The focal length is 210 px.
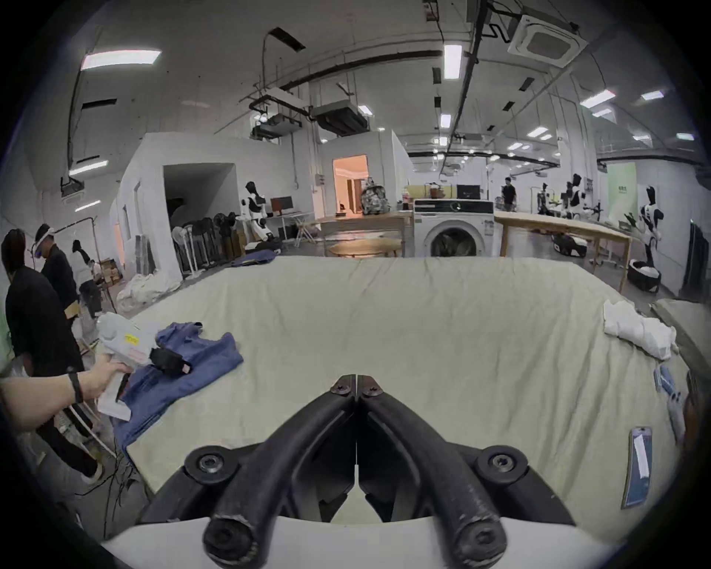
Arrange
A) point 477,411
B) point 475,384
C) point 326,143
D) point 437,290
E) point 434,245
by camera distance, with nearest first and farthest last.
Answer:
point 477,411 < point 475,384 < point 437,290 < point 434,245 < point 326,143

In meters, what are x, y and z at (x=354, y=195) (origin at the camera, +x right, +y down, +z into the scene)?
(-0.043, -2.971, 6.587)

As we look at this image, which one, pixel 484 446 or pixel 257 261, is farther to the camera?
pixel 257 261

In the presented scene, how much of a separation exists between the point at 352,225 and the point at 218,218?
4.27 m

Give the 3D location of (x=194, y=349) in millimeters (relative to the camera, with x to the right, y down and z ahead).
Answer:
(-400, 162, 410)

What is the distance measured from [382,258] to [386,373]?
0.74 meters

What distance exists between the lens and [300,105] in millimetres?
3625

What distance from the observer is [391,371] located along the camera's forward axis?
0.35 meters

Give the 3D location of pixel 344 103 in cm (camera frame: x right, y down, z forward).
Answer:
(-26.9, -444.6, 393.4)

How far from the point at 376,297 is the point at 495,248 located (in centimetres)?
124.3

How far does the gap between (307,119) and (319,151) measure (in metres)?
1.16

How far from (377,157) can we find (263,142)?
11.229 feet

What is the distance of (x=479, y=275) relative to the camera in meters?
0.70

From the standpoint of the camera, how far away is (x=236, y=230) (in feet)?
14.58

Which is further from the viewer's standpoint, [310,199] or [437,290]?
[310,199]

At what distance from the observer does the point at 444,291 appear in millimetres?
621

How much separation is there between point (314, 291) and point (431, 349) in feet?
1.47

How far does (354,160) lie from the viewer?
5.96m

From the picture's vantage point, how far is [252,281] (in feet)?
2.85

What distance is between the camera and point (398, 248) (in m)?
1.79

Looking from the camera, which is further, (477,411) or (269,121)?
(269,121)

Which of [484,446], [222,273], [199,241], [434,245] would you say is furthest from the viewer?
[199,241]

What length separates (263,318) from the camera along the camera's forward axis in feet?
1.85
